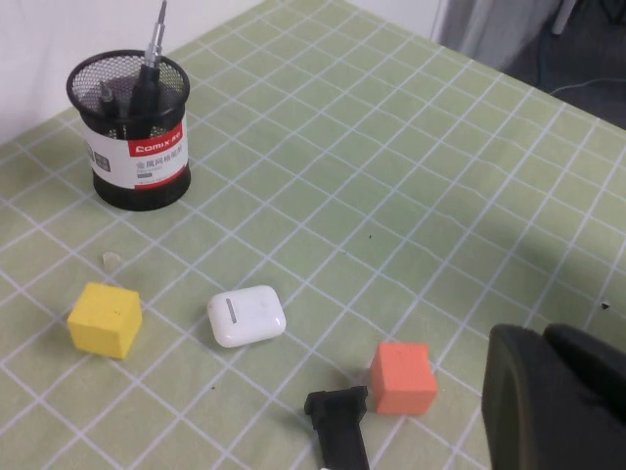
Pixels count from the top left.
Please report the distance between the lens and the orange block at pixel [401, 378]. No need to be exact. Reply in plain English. Looks like 40 cm.
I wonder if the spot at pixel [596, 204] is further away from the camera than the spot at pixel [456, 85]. No.
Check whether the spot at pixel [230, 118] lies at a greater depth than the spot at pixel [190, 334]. Yes.
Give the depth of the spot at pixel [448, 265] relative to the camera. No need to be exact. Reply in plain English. Roughly 52 cm.
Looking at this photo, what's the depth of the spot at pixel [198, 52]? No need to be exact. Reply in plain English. About 70 cm from the camera.
